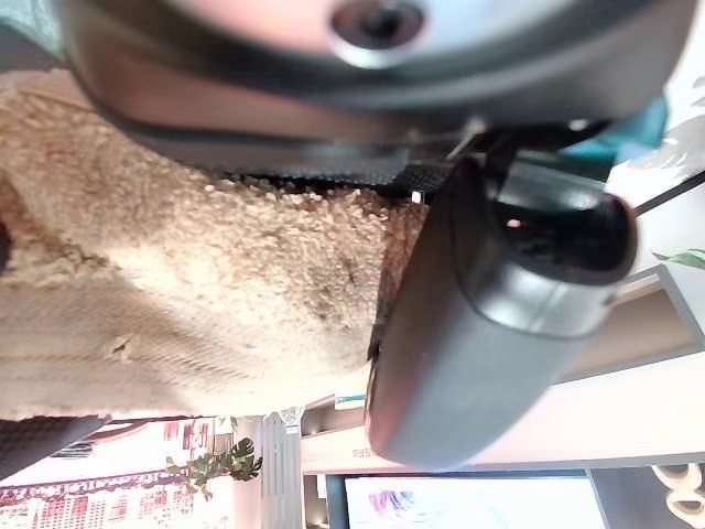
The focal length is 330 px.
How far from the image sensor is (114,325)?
0.094m

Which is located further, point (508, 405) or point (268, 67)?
point (508, 405)

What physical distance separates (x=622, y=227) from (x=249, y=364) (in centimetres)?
10.0

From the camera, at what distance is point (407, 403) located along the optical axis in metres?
0.084

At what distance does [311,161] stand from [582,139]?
0.157 feet

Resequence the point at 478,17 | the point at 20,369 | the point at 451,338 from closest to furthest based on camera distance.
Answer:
the point at 478,17 → the point at 451,338 → the point at 20,369

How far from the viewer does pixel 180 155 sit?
0.212 feet

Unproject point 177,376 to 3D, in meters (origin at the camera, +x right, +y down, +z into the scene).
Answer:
(-0.060, 0.030, 0.105)

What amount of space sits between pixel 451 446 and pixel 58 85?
0.132 metres

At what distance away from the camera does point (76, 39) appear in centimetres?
4.2

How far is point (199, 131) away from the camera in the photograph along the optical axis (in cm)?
5.8

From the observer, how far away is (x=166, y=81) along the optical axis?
0.049m

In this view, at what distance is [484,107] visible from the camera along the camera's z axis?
54 mm

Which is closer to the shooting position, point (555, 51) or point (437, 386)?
point (555, 51)

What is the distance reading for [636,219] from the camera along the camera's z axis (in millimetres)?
61

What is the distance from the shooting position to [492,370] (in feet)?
0.222

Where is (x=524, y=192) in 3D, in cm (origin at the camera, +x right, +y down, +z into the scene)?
(2.8, -1.6, 6.0)

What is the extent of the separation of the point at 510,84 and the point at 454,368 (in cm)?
5.2

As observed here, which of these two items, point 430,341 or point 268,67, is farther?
point 430,341

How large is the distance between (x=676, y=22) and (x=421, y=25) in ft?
0.107

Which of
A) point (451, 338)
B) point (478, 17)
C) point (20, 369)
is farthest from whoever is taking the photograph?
point (20, 369)

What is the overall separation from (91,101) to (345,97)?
0.041 meters

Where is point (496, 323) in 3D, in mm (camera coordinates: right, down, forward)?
(23, 8, 60)
